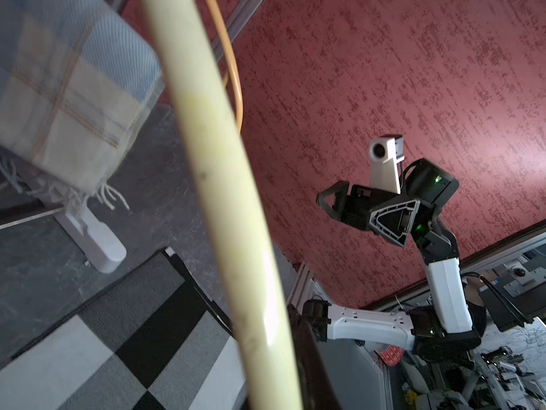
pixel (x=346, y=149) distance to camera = 73.3 cm
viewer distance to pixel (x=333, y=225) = 82.3 cm
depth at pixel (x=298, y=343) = 8.0 cm
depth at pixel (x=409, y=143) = 66.5 cm
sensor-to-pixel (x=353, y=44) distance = 64.5 cm
